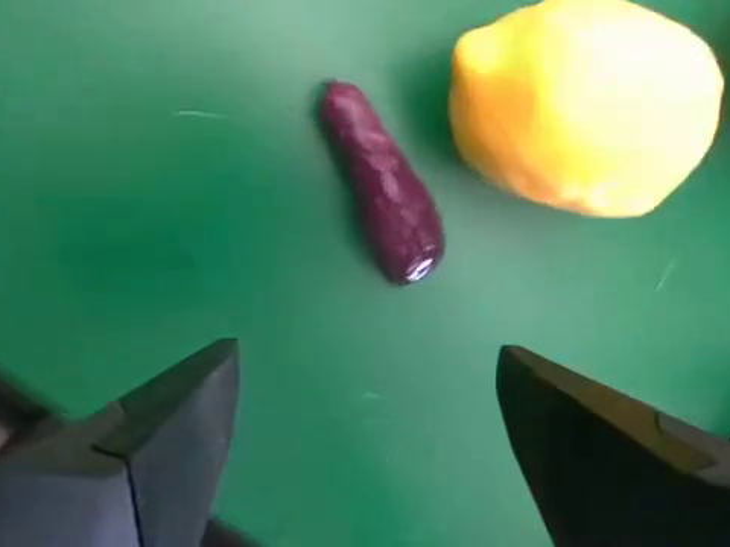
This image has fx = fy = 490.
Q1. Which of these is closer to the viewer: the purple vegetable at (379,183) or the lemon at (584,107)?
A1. The lemon

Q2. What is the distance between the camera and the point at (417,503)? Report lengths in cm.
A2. Around 18.8 cm

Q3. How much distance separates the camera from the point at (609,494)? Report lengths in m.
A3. Around 0.075 m

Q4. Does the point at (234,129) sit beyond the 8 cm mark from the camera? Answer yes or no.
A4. Yes

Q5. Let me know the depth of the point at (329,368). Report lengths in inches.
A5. Around 6.2 in

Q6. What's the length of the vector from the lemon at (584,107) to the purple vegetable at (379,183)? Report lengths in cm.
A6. Around 5.0 cm

